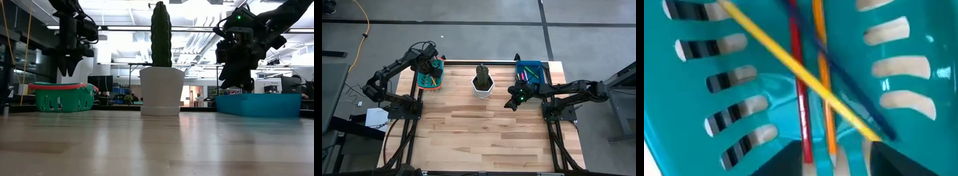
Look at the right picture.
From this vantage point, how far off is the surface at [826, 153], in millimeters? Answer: ~232mm
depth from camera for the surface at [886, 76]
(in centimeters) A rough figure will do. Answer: ~22cm
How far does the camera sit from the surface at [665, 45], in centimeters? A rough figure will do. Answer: ~17cm
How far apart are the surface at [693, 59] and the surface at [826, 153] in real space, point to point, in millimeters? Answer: ~125mm
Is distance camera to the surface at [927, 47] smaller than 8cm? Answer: no
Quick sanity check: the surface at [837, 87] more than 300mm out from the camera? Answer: no
